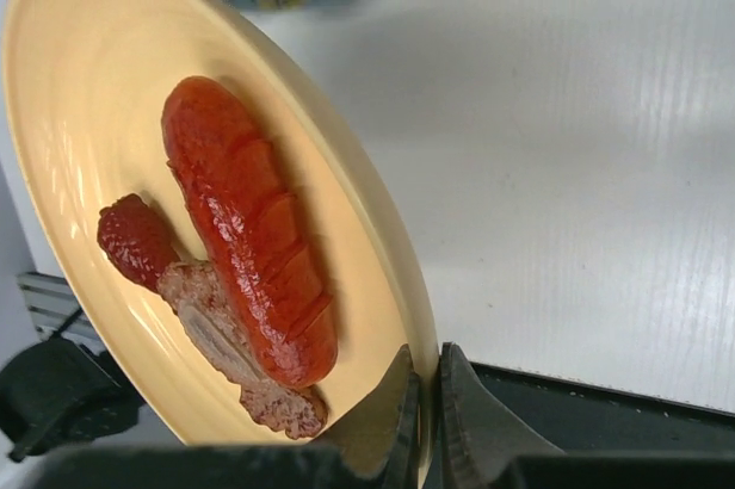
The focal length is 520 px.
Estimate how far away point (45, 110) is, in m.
0.183
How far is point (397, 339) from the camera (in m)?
0.146
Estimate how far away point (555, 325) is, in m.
0.302
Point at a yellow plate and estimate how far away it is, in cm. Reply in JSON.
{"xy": [99, 56], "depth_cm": 16.3}
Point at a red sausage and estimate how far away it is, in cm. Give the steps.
Position in the image: (244, 208)
Endpoints: (185, 80), (321, 379)
Apparent span = √((321 − 185)² + (379 − 80)²) = 328 px
True span ≈ 9.2 cm
Distance = focal length × true span / apparent span = 520 × 9.2 / 328 = 14.6 cm
